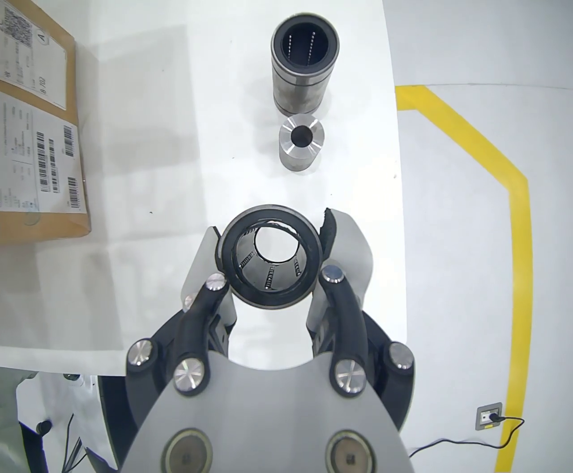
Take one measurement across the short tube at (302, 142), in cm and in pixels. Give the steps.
True span: about 3.6 cm
Opposite edges: (279, 142), (323, 142)
Span in pixels = 323 - 279 = 44 px
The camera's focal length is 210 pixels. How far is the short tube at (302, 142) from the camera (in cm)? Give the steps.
Distance from the camera = focal length * true span / span in pixels = 210 * 3.6 / 44 = 17.2 cm
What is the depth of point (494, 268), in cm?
78.0
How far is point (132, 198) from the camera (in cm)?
23.2
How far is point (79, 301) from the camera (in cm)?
24.0
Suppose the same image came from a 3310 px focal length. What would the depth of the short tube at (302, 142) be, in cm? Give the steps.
Distance from the camera = focal length * true span / span in pixels = 3310 * 3.6 / 44 = 270.8 cm
